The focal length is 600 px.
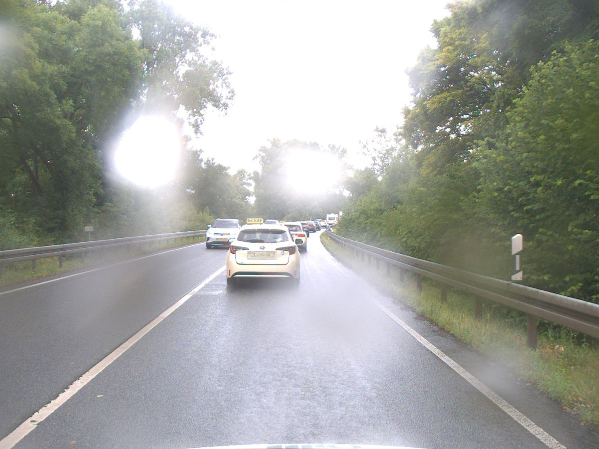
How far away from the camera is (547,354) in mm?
7086

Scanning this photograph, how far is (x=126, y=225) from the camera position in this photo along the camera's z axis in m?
33.9

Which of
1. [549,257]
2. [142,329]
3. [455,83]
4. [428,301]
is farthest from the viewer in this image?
[455,83]

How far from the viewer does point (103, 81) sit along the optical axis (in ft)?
80.2

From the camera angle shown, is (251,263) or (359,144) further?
(359,144)

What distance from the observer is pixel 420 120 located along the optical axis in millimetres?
19293

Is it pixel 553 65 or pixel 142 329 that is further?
pixel 553 65

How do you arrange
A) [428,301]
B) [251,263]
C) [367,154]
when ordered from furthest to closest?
[367,154] > [251,263] > [428,301]

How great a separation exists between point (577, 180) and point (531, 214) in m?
1.32

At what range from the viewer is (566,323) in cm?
633

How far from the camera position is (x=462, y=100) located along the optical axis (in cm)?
1904

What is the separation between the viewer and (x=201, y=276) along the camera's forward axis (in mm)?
16905

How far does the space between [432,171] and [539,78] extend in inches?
444

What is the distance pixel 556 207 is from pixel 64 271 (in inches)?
543

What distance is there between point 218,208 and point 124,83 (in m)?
45.7

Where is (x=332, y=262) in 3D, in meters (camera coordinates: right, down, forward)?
(1.26, 1.40, 23.08)

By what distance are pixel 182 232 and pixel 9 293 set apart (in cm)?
3192

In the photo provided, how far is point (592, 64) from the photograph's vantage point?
1064 cm

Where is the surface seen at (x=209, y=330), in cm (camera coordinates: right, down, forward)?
(-126, 142, 841)

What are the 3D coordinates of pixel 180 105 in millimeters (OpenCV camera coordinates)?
(-12272, -11694, 61775)

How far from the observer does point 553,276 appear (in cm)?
871

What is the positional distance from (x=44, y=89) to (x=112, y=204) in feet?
45.0

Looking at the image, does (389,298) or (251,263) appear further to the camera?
(251,263)
